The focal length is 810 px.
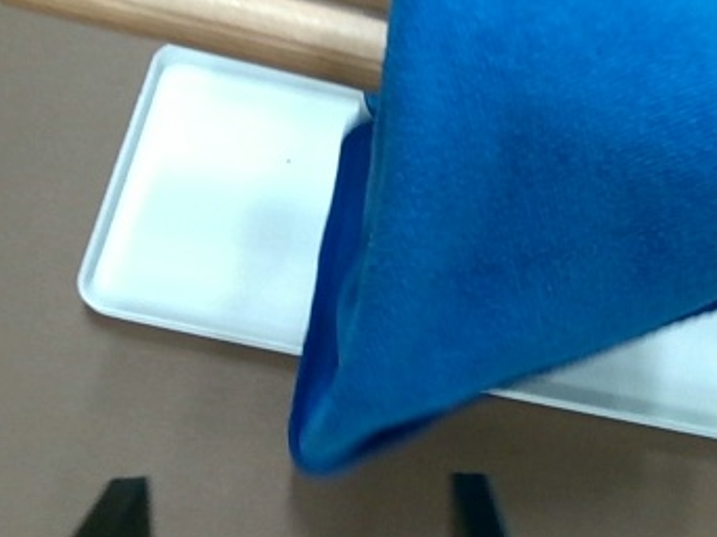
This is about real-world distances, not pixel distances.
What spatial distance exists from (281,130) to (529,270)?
161mm

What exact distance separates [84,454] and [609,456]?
0.169 m

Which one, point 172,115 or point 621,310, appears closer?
point 621,310

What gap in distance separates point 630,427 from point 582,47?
0.547 ft

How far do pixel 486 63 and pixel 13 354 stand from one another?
0.623ft

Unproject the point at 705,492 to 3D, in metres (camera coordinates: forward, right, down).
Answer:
(0.272, 0.114, 0.073)

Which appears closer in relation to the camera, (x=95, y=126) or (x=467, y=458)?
(x=467, y=458)

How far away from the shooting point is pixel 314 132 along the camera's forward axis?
296 mm

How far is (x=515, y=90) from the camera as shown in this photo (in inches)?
5.71

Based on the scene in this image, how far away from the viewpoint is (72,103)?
29.3 centimetres

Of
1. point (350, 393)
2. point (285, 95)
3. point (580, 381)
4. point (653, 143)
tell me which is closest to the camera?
point (653, 143)

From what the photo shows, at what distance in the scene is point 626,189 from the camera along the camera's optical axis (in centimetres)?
15.0

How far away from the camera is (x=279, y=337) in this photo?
10.54 inches

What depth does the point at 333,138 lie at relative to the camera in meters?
0.296

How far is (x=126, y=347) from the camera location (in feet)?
0.877

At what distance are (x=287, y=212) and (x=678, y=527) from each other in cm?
16.5

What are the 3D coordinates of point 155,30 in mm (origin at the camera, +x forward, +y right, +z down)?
(158, -40, -47)

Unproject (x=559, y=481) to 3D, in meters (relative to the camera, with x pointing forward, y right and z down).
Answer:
(0.268, 0.065, 0.069)

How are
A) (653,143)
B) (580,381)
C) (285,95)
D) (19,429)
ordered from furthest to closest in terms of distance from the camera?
1. (285,95)
2. (580,381)
3. (19,429)
4. (653,143)

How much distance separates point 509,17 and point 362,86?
32mm

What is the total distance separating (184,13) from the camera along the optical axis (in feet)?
0.510

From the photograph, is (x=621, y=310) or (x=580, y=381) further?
(x=580, y=381)

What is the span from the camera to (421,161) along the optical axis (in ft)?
0.480
